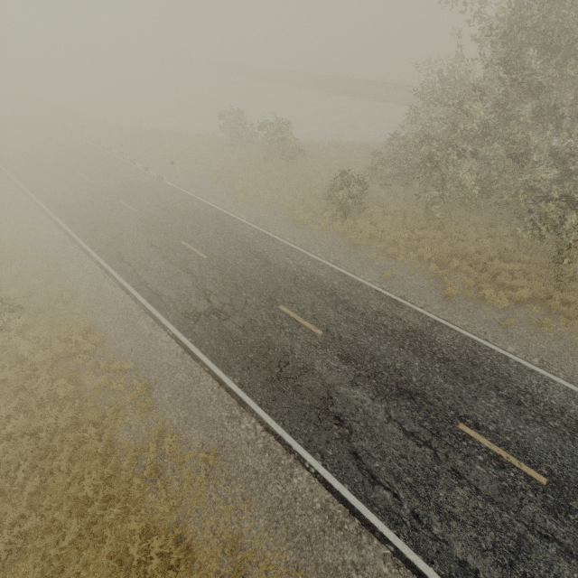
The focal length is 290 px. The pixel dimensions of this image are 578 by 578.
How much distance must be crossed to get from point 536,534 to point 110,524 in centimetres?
1084

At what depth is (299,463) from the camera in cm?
842

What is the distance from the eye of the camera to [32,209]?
1980cm

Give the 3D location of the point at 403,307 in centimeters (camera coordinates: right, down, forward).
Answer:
(478, 77, 1209)

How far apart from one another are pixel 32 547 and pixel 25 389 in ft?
17.7

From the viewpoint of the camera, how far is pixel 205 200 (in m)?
19.4

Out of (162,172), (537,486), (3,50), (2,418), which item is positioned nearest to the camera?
(537,486)

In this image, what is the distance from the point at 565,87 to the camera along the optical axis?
1141 cm

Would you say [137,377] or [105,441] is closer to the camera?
[105,441]

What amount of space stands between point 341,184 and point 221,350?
38.1ft

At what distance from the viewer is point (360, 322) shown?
11.5m

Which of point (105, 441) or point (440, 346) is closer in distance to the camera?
point (105, 441)

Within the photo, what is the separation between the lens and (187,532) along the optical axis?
297 inches

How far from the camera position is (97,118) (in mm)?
33781

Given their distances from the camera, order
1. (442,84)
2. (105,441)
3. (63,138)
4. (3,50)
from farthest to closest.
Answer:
(3,50) → (63,138) → (442,84) → (105,441)

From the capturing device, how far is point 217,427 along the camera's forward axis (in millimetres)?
9281

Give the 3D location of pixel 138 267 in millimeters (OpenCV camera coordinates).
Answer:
(-7626, -1076, 14656)

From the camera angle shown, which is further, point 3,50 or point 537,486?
point 3,50

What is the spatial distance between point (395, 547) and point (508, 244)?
14175 millimetres

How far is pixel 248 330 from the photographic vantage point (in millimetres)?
11547
